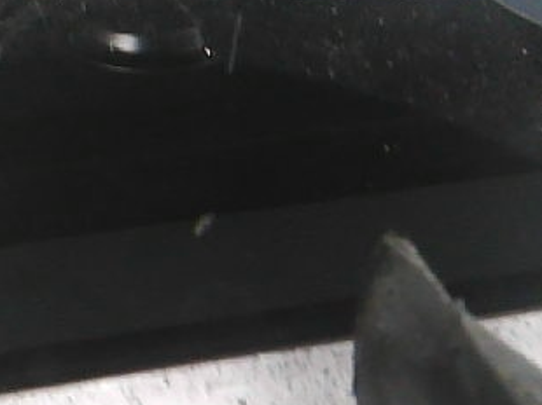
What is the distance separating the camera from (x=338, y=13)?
0.340m

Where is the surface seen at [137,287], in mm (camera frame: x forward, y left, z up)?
(282, 44, -28)

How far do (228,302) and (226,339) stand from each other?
12 millimetres

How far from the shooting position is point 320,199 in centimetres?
30.5

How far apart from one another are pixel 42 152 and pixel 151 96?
0.148 ft

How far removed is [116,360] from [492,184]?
146 millimetres

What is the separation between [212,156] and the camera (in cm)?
30.5

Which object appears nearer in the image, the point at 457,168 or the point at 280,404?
the point at 280,404

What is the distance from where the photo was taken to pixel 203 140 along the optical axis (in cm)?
30.7

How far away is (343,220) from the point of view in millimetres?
303

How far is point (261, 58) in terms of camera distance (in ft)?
1.068

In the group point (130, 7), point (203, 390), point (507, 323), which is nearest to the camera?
point (203, 390)

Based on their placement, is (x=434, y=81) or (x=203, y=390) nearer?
(x=203, y=390)

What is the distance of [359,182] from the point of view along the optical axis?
310 millimetres

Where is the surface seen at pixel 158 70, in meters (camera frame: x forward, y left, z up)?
(0.317, 0.042, 0.049)

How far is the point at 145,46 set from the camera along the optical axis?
0.320 m

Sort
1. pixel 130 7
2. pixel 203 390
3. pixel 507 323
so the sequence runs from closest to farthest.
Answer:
pixel 203 390 → pixel 507 323 → pixel 130 7

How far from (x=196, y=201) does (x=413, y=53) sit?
0.106 meters

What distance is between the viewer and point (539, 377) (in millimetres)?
87

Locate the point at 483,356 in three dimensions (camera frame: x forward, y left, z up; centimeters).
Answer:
(9.0, -2.1, -1.5)

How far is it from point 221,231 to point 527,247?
0.343 ft

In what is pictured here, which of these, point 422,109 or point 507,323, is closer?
point 507,323

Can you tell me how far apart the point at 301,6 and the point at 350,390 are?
0.148 metres
